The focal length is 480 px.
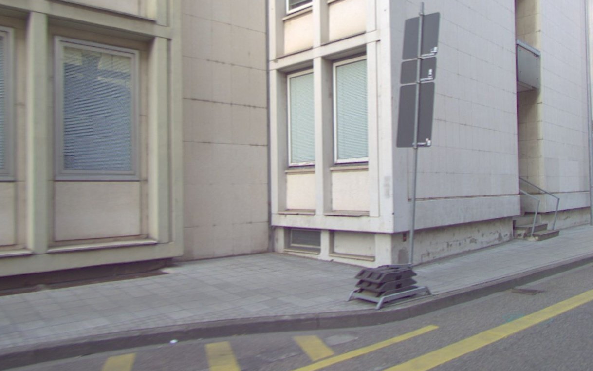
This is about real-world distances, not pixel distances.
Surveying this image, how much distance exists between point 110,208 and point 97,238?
513mm

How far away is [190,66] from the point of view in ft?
30.6

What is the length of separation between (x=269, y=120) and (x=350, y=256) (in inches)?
134

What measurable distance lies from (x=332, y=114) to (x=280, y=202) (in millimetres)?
2166

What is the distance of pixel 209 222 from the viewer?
955 centimetres

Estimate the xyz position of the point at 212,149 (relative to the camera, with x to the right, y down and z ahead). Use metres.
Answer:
(-1.69, -0.70, 9.63)

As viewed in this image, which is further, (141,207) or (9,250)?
(141,207)

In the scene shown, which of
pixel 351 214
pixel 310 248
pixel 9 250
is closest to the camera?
pixel 9 250

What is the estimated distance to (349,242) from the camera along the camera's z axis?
9.36 meters

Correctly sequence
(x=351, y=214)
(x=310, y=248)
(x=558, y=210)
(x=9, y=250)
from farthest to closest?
(x=558, y=210) > (x=310, y=248) > (x=351, y=214) > (x=9, y=250)

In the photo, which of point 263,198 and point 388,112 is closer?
point 388,112

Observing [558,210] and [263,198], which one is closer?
[263,198]

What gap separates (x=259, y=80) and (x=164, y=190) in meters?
3.35

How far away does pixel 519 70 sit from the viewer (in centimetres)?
1260

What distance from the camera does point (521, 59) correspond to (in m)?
12.8

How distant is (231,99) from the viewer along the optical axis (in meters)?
9.89

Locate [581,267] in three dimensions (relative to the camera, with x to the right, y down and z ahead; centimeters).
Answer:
(544, 150, 940)

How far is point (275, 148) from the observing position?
1040cm

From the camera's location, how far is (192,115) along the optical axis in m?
9.36

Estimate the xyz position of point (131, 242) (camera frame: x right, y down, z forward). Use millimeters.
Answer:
(-2749, 911, 7996)

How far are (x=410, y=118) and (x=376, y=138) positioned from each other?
148 cm

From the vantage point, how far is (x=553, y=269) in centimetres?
904

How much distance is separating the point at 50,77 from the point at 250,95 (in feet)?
13.0
